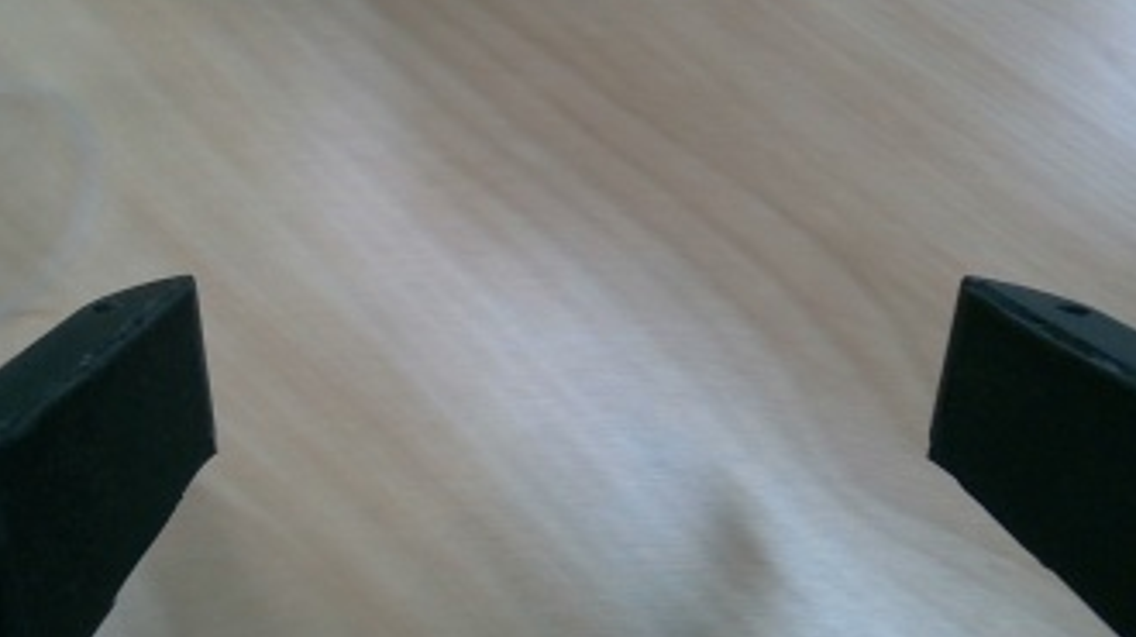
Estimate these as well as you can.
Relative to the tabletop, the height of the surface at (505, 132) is 0.0 centimeters.
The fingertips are 4.1 centimeters off the tabletop.
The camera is 14.4 centimeters above the tabletop.
